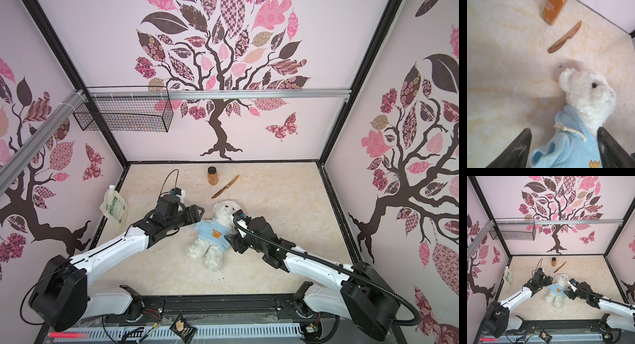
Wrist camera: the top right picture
From the look of it, the sleeve at [542, 153] is 12.3 centimetres from the camera.
In the photo, the sleeve at [542, 153] is found to the left of the gripper.
